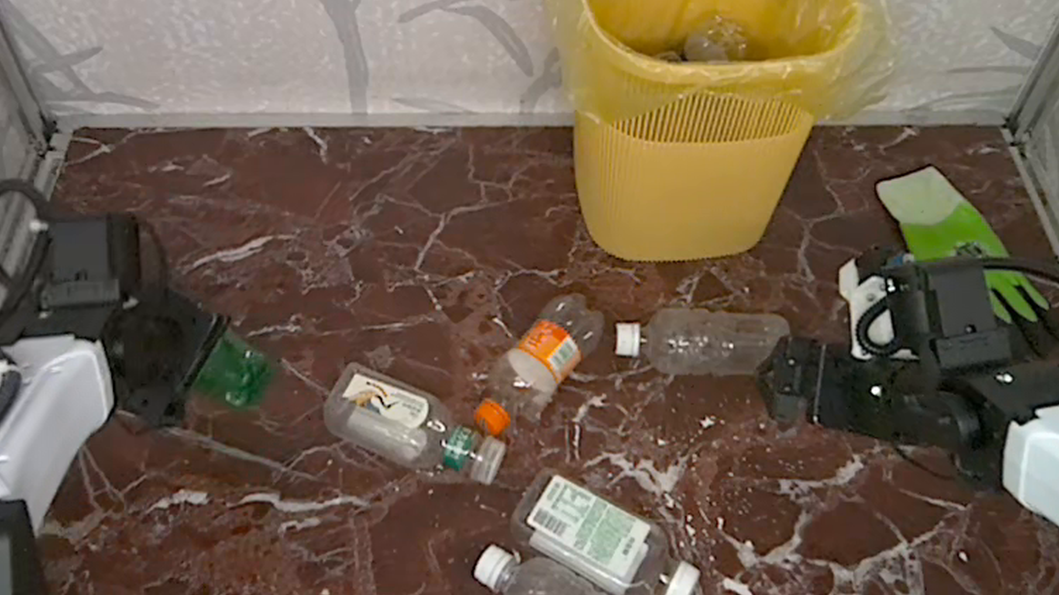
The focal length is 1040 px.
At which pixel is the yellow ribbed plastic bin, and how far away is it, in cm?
(714, 37), 108.1 cm
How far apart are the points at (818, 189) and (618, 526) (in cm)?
49.8
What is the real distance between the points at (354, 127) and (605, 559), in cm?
61.3
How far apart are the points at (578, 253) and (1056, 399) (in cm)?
56.8
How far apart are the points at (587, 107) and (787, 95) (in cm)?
17.3
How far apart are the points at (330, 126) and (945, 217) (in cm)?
70.6
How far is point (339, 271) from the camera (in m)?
1.109
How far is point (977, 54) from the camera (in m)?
1.223
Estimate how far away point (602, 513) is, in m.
0.886
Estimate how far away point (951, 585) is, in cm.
89.2
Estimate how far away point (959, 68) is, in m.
1.234
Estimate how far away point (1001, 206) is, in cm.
116.3
